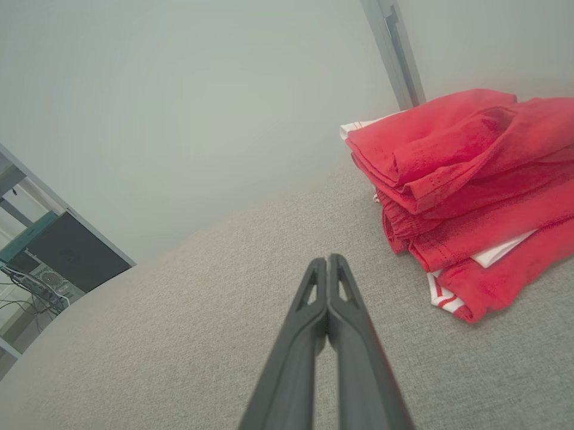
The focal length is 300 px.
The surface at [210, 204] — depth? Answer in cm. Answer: It's roughly 89.6 centimeters from the lens.
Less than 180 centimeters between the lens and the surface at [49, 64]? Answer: Yes.
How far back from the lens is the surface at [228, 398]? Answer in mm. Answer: Estimated at 228 millimeters.
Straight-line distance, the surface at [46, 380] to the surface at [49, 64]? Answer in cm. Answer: It's about 65.0 centimeters.
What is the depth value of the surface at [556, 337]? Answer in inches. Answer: About 5.4 inches from the camera.
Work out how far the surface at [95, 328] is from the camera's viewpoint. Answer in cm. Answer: Around 49.3 centimeters.
